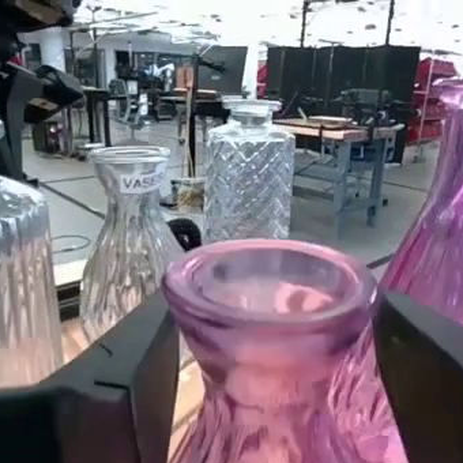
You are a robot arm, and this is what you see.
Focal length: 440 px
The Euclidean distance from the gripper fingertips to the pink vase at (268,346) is 2 cm.
